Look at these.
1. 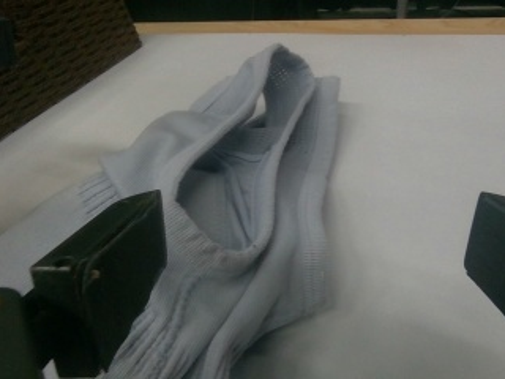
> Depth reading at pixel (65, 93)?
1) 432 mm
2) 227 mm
1) 432 mm
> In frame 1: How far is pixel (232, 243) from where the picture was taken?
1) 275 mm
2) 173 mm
2) 173 mm
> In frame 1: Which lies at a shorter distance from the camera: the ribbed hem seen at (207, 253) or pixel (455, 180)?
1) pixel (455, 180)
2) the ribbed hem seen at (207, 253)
2) the ribbed hem seen at (207, 253)
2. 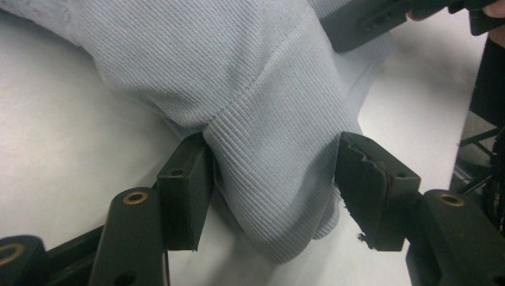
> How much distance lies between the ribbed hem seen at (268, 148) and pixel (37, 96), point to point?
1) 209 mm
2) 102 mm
2) 102 mm
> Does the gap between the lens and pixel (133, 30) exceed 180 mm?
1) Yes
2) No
2) No
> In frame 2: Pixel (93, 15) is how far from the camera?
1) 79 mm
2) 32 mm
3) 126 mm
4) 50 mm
1) 79 mm
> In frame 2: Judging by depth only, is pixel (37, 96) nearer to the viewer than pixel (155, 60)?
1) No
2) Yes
1) No
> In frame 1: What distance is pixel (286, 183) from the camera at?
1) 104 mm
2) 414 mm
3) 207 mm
3) 207 mm
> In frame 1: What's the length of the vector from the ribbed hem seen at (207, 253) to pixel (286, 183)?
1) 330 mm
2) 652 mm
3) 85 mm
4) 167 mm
3) 85 mm
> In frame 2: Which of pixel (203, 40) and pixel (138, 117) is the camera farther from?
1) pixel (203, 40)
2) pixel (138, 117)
2) pixel (138, 117)
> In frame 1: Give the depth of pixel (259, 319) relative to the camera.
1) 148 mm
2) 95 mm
1) 148 mm
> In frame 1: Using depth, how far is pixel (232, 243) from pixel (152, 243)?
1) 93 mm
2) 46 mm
1) 93 mm
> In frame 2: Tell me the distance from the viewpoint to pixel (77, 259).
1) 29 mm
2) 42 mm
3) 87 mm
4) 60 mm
4) 60 mm
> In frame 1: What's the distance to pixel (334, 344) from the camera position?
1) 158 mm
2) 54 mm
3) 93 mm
1) 158 mm
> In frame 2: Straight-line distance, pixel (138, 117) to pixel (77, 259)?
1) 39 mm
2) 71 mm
2) 71 mm
